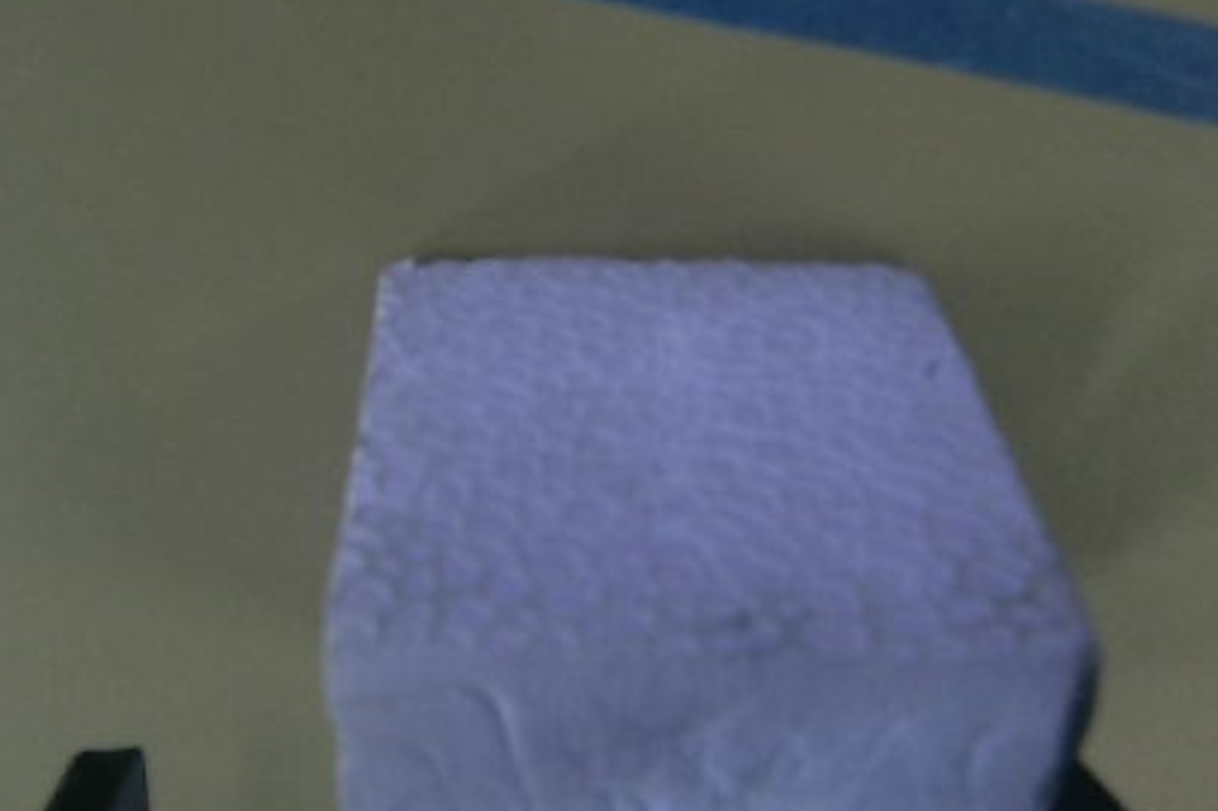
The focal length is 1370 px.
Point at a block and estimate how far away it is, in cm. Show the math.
Position in the image: (681, 571)
Edges: (328, 623), (1088, 623)
Size in pixels = 1088 − 328 = 760 px
True size ≈ 5.8 cm
Distance from the camera = focal length × true size ÷ size in pixels = 1370 × 5.8 ÷ 760 = 10.5 cm
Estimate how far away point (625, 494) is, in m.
0.118
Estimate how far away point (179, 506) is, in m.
0.172
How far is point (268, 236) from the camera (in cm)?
15.3
